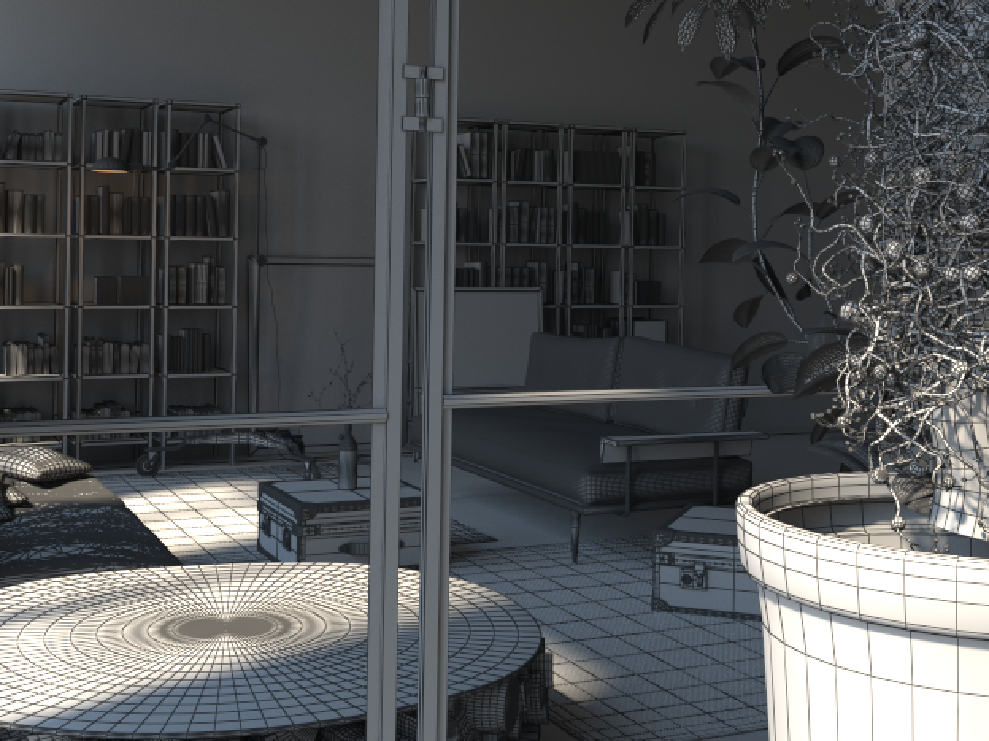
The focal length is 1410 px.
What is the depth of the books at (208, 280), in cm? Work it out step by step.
Endpoints: (207, 257), (210, 304)
Actual span ≈ 30.0 cm
Span in the image = sqrt((210 - 207)^2 + (304 - 257)^2) = 47 px
Depth = focal length * actual span / span in the image = 1410 * 30.0 / 47 = 900.0 cm
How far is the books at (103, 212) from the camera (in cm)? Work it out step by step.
Endpoints: (102, 185), (104, 234)
Actual span ≈ 30.0 cm
Span in the image = sqrt((104 - 102)^2 + (234 - 185)^2) = 49 px
Depth = focal length * actual span / span in the image = 1410 * 30.0 / 49 = 863.3 cm
